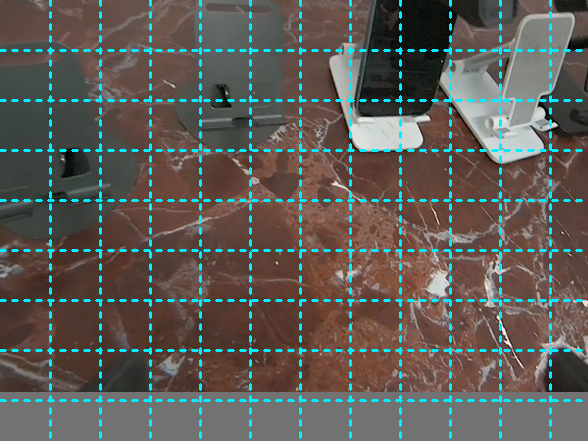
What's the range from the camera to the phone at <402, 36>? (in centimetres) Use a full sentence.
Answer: The phone at <402, 36> is at a depth of 29.6 centimetres.
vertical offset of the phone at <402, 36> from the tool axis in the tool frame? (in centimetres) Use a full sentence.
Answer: In the gripper's own frame, the phone at <402, 36>'s up/down displacement from the approach line is 2.0 centimetres up.
